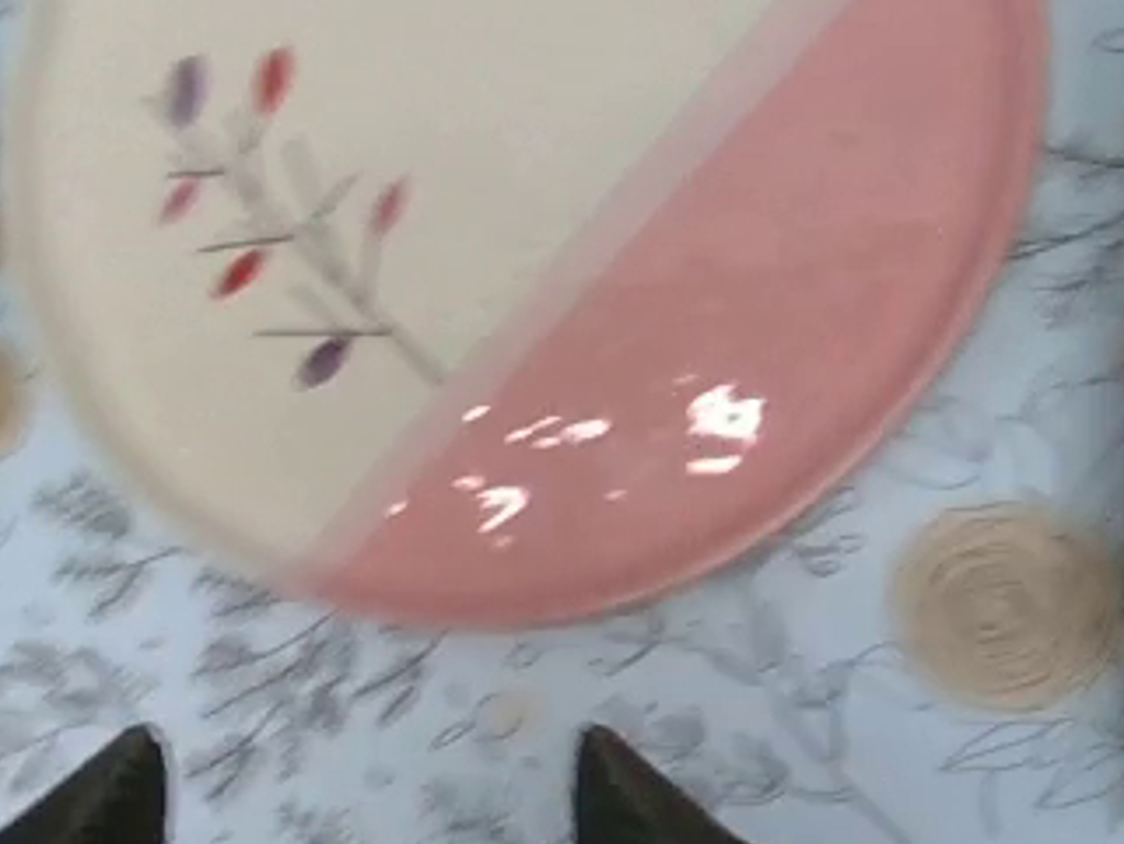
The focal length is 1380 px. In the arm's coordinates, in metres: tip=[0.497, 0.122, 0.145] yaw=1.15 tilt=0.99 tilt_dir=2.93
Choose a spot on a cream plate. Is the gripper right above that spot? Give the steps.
Cream plate: pixel (523, 124)
Where the gripper would land: (573, 724)
Error right in the picture ≈ -0.007 m
Error up in the picture ≈ 0.118 m
Picture right, in the arm's axes = (cos(yaw), sin(yaw)) = (cos(1.15), sin(1.15)) = (0.408, 0.913)
Picture up, in the arm's axes = (-sin(yaw), cos(yaw)) = (-0.913, 0.408)
Move = error right × picture right + error up × picture up = -0.007 × (0.408, 0.913) + 0.118 × (-0.913, 0.408) = (-0.111, 0.042) m
New position = tip + move = (0.497, 0.122) + (-0.111, 0.042) = (0.386, 0.164) m
Length of the move = √((-0.111)² + 0.042²) = 0.119 m
Lined up (within 0.02 m)? 0.119 ≥ 0.02, so no
